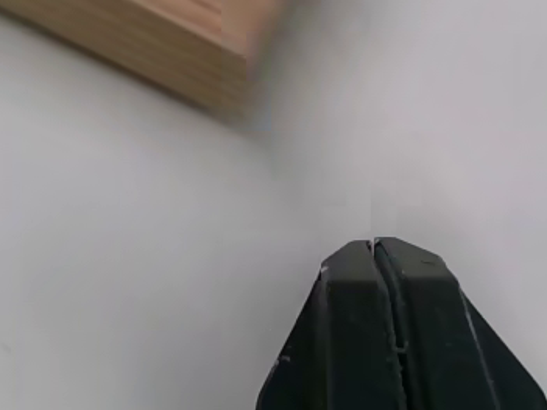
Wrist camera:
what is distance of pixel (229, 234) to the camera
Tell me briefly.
In camera coordinates, pixel (229, 234) has a depth of 10.2 centimeters.

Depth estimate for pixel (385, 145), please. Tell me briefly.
The estimated depth of pixel (385, 145) from the camera is 10.9 centimeters.

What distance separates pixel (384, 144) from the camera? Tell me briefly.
Measured from the camera, pixel (384, 144) is 10.9 centimeters away.

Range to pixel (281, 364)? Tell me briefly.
The depth of pixel (281, 364) is 6.9 centimeters.

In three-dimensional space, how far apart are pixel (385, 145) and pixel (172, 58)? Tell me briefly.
As the crow flies, pixel (385, 145) to pixel (172, 58) is 4.0 centimeters.

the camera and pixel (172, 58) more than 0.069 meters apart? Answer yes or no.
yes

